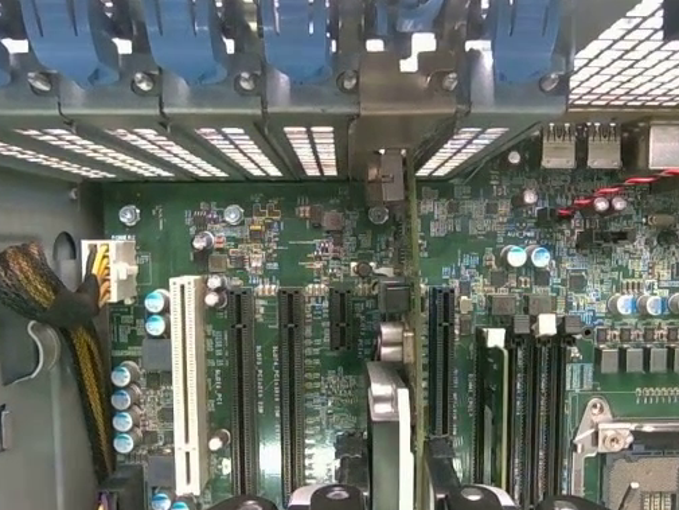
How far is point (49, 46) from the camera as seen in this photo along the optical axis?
0.097 meters

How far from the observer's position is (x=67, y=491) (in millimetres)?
198

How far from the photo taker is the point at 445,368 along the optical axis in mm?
213

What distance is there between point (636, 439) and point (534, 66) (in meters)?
0.187

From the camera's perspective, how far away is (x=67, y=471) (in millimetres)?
199

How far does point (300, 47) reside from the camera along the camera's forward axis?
98 mm

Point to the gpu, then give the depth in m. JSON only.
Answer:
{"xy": [389, 448], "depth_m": 0.138}

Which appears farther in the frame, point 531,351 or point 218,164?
point 531,351

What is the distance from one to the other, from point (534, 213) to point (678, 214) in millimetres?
62

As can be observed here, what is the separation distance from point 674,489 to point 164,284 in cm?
23.4

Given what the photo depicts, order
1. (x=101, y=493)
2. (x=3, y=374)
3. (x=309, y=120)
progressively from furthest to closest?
(x=101, y=493) > (x=3, y=374) > (x=309, y=120)

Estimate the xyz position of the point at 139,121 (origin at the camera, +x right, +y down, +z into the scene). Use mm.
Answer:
(-43, -28, 117)

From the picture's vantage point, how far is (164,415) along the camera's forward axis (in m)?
0.220

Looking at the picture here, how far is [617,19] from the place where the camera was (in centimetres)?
11.1

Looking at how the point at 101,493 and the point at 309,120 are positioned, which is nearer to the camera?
the point at 309,120

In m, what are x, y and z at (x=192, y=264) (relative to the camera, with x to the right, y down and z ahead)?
(-0.060, 0.004, 0.220)

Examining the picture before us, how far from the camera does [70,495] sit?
0.200 meters

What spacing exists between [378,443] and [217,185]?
0.419 ft
